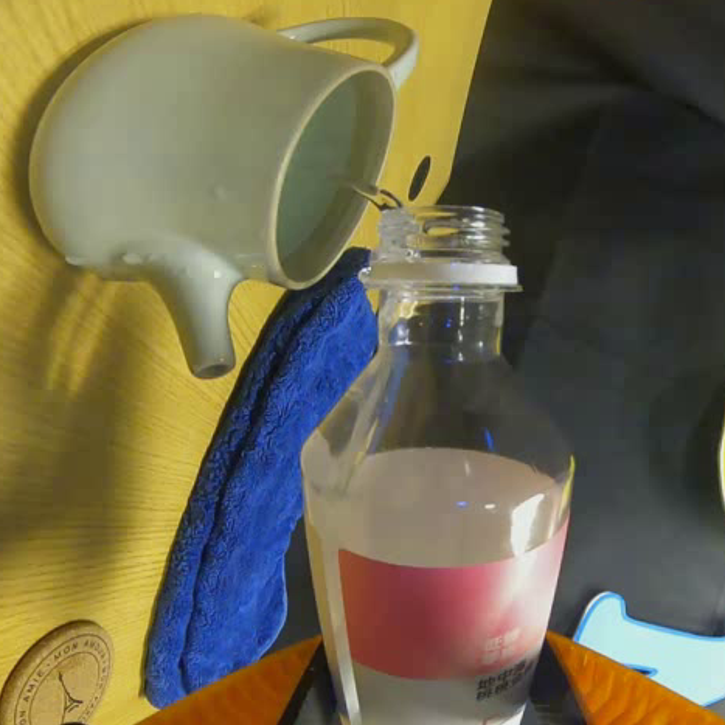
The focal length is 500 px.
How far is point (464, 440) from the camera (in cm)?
8.9
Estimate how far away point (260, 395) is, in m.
0.208
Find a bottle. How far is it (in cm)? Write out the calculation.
Position in the image: (435, 455)
Opposite edges: (306, 502), (568, 502)
Size in pixels = 568 − 306 = 262 px
True size ≈ 5.0 cm
Distance = focal length × true size / size in pixels = 500 × 5.0 / 262 = 9.5 cm
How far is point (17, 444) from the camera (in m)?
0.086
